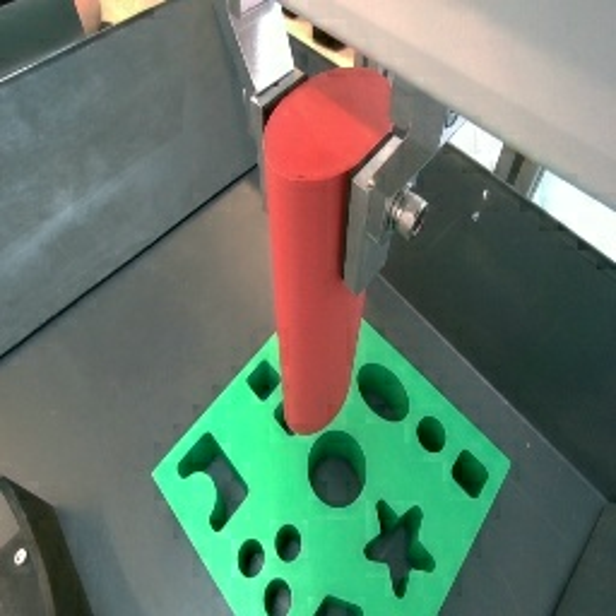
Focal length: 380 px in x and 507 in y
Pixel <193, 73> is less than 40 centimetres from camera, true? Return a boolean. false
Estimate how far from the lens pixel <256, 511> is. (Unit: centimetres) 31.8 centimetres
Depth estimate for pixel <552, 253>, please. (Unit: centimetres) 33.3 centimetres
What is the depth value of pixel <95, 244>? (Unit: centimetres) 48.1 centimetres
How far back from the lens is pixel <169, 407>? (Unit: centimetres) 41.5 centimetres
